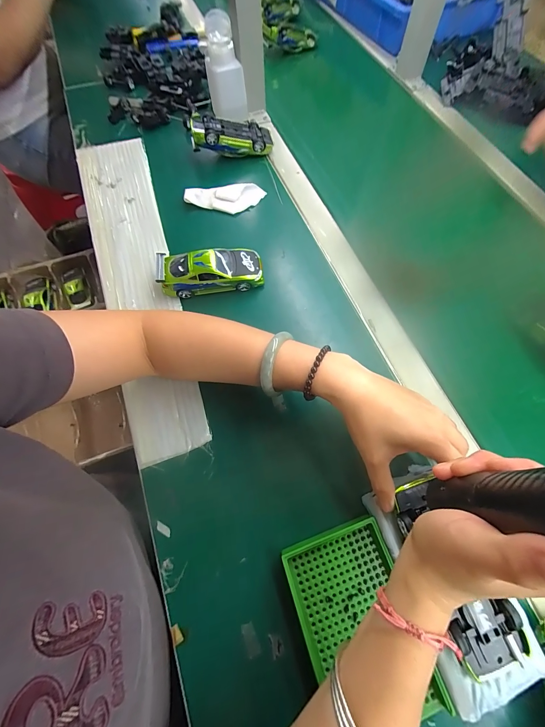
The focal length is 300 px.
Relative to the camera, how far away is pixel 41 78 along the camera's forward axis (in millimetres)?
797

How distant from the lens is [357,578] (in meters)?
0.27

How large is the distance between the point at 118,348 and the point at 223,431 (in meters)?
0.14

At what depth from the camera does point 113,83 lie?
1.943ft

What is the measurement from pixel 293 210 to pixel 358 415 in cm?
34.5

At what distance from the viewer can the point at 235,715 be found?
24.5 centimetres

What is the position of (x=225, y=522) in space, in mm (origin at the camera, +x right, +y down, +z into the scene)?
(-44, 155, 300)

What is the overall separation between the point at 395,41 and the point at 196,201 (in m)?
0.58

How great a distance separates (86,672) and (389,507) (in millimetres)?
224

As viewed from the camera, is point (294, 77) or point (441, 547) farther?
point (294, 77)

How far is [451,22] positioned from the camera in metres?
0.56

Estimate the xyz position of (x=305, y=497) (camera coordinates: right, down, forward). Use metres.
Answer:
(0.035, 0.135, 0.304)

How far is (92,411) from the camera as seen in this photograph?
581 mm

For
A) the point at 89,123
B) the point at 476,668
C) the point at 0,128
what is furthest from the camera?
the point at 0,128

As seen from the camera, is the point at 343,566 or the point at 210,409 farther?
the point at 210,409

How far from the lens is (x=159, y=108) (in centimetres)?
52.7

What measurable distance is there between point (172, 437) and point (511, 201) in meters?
0.80

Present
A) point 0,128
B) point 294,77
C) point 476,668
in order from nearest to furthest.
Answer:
point 476,668 < point 294,77 < point 0,128

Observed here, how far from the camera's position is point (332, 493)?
0.30m

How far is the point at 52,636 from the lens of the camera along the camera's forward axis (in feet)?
0.59

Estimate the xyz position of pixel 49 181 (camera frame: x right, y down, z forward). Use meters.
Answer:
(-0.650, -0.538, 0.894)

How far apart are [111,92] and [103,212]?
1.078ft

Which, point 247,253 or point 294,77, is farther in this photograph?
point 294,77
